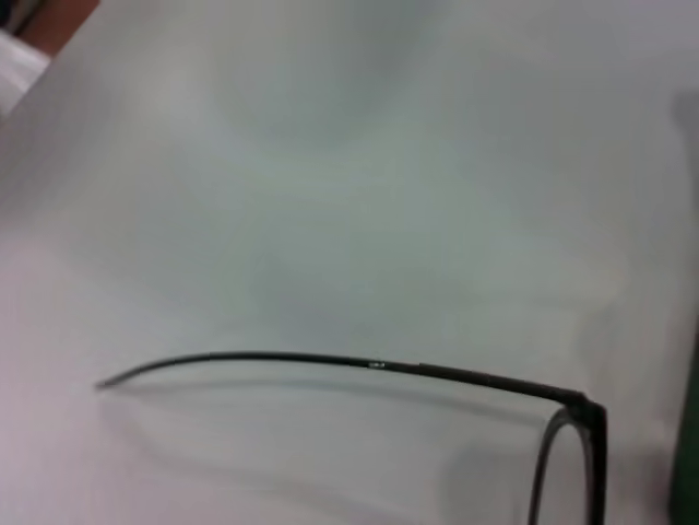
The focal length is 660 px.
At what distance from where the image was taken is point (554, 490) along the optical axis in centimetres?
25.6

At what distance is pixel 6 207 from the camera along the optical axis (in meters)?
0.247

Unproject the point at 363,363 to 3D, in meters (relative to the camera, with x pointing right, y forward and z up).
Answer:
(0.002, 0.252, -0.038)

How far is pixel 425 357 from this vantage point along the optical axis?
25.7cm

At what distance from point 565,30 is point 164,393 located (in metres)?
0.229

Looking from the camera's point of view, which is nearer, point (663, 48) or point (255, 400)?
point (255, 400)

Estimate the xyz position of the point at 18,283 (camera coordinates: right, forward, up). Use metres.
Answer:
(-0.122, 0.241, -0.007)

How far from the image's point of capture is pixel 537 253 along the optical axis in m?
0.273

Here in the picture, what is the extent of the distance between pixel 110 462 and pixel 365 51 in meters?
0.189

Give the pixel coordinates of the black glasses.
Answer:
(374,364)

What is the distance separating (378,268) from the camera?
26.3 cm

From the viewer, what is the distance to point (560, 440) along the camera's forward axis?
260 mm

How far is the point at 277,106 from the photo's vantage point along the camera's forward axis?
27.2 centimetres

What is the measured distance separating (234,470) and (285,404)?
2.9 cm

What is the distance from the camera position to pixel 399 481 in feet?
0.799

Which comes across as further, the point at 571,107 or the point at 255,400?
the point at 571,107

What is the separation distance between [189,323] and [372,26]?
0.147m
